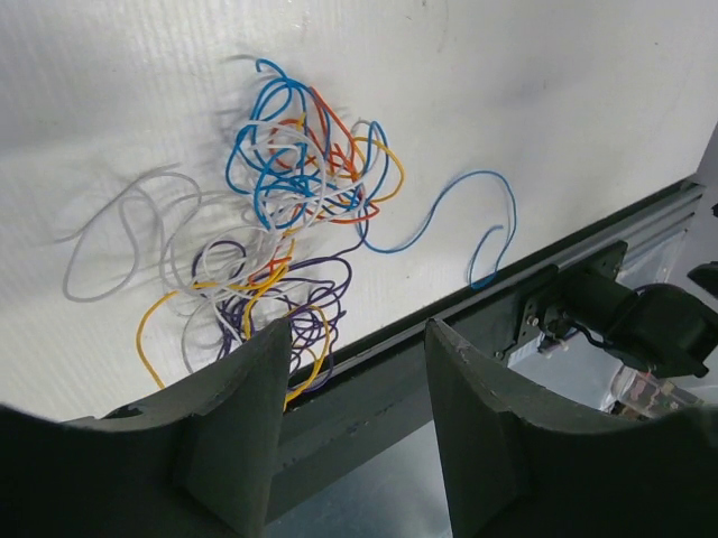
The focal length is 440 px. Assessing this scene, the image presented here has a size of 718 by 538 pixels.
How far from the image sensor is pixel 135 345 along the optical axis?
0.250m

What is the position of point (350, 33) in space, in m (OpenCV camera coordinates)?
(-0.003, -0.132, 0.231)

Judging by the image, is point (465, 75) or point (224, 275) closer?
point (224, 275)

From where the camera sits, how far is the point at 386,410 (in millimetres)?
426

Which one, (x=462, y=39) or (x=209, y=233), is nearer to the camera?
(x=209, y=233)

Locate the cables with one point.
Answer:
(281, 213)

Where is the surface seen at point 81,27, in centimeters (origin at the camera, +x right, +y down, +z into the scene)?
(-10.6, -9.9, 17.0)

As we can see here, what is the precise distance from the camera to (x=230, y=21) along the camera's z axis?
0.197 m

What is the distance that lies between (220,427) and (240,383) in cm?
1.4

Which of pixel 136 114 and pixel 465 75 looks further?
pixel 465 75

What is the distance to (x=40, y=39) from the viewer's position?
16.5 centimetres

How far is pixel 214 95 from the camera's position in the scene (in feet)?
0.684

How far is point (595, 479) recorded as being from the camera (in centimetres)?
4.7

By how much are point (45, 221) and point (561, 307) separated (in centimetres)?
50.1

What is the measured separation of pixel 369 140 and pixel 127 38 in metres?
0.137

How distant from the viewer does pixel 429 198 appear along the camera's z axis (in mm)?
325

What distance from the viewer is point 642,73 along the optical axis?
15.94 inches

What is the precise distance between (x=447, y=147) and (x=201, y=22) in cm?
17.9
